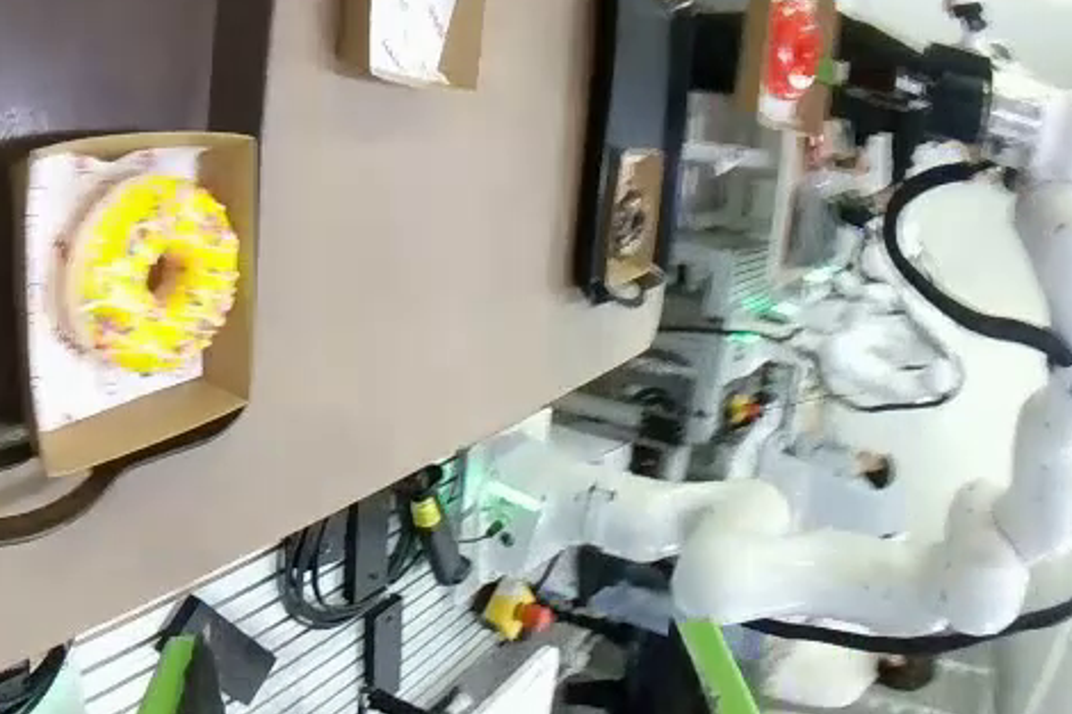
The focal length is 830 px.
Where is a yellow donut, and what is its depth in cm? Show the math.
Position in the image: (153, 247)
Opposite edges: (109, 358), (196, 184)
Span in the image = √((196 − 109)² + (358 − 184)²) = 195 px
Real span ≈ 9.0 cm
Distance from the camera = focal length × real span ÷ span in the image = 830 × 9.0 ÷ 195 = 38.3 cm
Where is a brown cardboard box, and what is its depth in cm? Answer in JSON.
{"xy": [464, 30], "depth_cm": 56.1}
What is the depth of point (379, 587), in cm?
93.5
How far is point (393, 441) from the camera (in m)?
0.632
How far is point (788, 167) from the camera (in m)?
2.188
